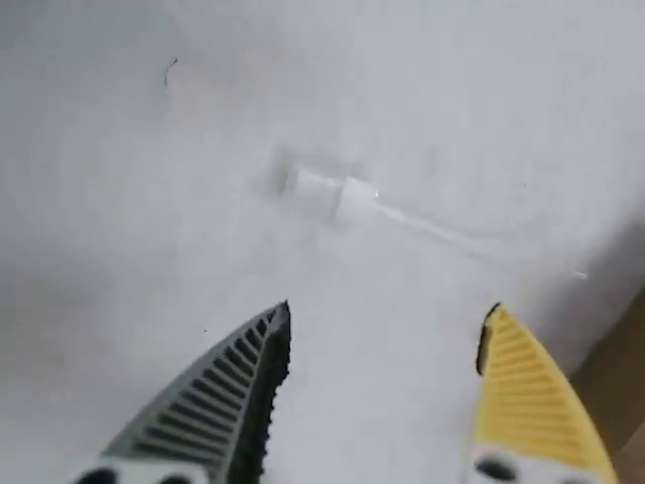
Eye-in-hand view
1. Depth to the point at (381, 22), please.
I'd estimate 23 centimeters.
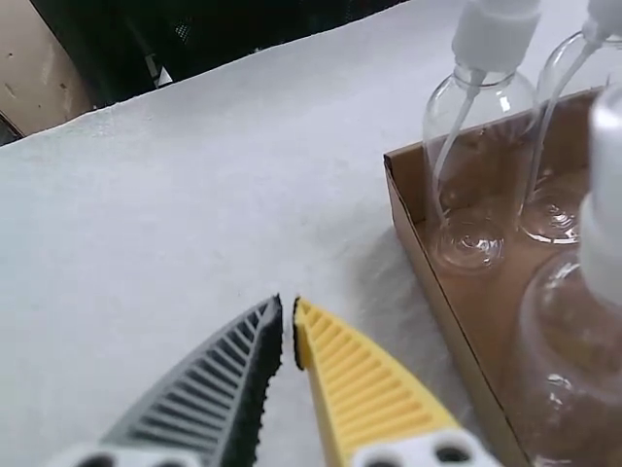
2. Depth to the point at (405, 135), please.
I'd estimate 30 centimeters.
